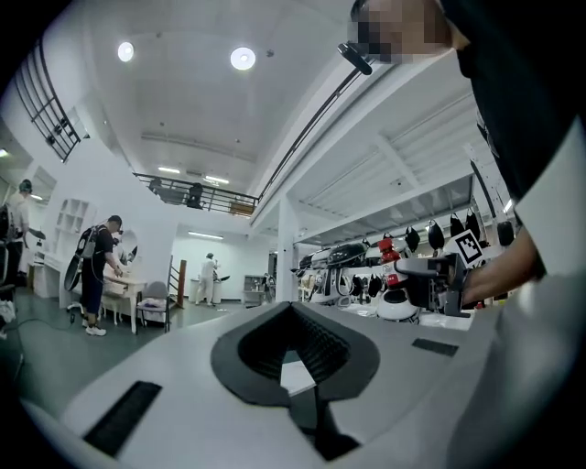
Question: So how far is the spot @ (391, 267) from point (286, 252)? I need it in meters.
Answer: 1.72

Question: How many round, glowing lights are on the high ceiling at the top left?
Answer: Two

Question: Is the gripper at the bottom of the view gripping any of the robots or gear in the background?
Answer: No, none of them

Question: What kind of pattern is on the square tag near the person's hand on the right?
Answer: A black and white blocky marker pattern

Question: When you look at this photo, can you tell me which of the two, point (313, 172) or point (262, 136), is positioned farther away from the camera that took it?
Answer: point (262, 136)

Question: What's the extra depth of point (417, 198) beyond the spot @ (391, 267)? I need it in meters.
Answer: 0.46

